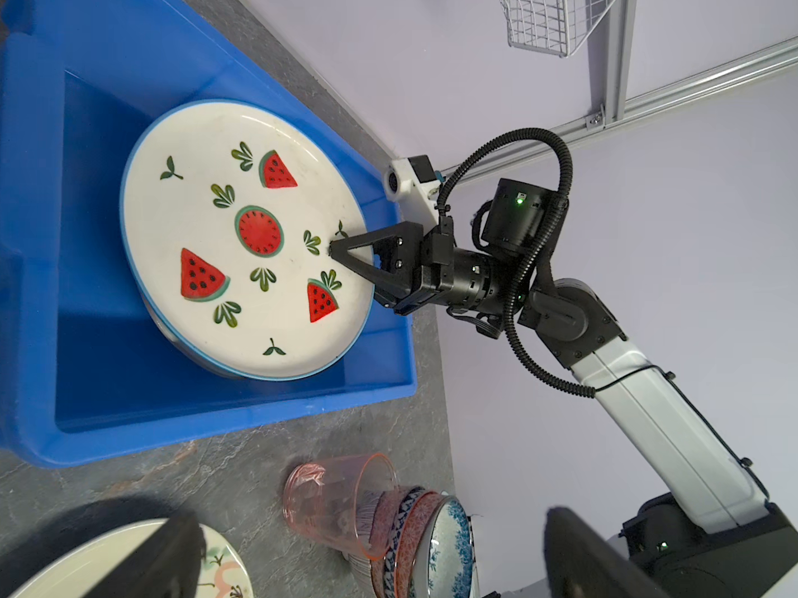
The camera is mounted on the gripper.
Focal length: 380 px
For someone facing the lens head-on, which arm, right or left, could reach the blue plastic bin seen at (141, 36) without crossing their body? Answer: right
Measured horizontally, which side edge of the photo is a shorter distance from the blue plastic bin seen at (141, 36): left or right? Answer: left
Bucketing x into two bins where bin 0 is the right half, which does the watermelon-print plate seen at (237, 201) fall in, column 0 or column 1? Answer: column 1
